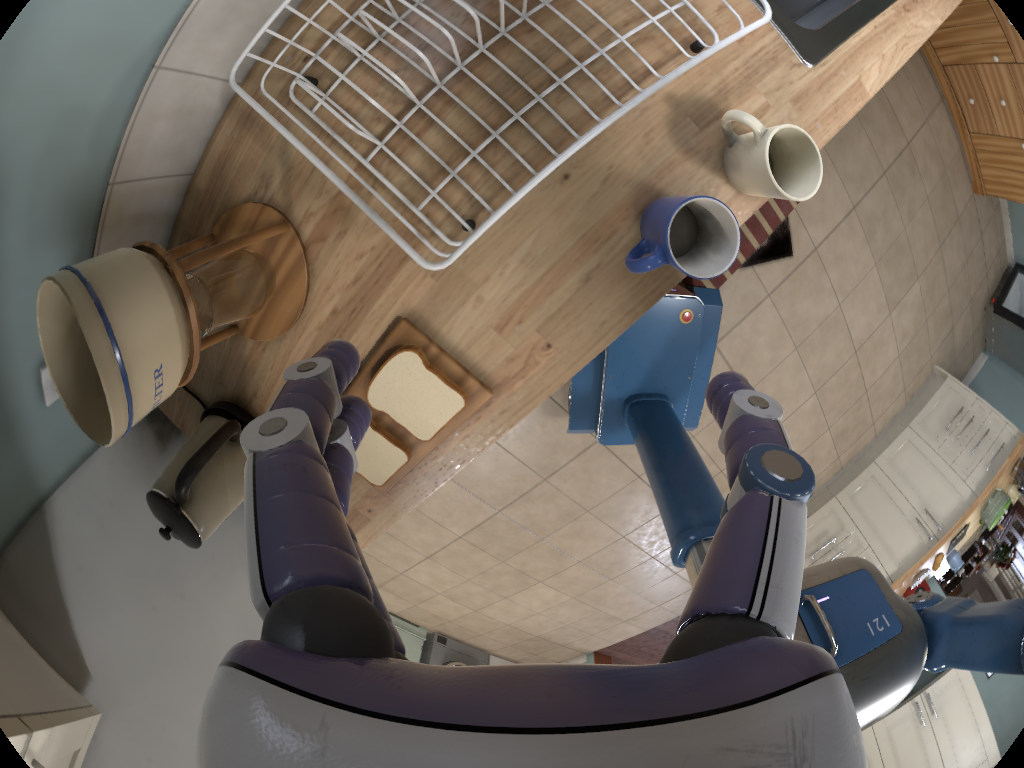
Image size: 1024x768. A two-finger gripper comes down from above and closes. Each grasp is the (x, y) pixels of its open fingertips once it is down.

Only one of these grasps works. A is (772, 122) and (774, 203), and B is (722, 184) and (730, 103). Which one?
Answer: A

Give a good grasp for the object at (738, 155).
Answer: [[763, 199], [771, 121]]

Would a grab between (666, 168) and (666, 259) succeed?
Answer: No

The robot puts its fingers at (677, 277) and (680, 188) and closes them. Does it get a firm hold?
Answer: Yes

